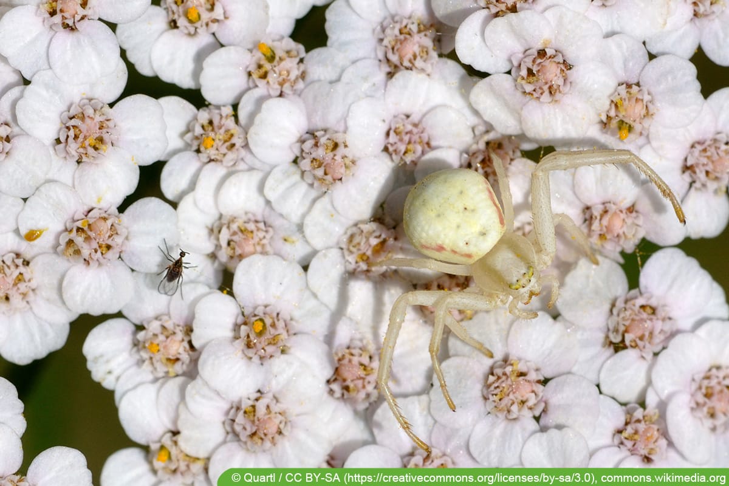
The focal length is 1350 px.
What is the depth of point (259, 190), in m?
0.070
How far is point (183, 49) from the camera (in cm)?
7.0
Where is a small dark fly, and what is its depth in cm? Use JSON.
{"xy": [172, 271], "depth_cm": 6.8}
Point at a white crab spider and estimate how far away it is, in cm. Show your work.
Pixel: (486, 248)
Opposite edges: (376, 375), (626, 150)
Span in the image = √((626 - 376)² + (375 - 150)²) = 336 px
Actual span ≈ 1.7 cm
Distance = focal length × actual span / span in the image = 1350 × 1.7 / 336 = 6.8 cm
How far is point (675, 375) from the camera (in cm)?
6.9
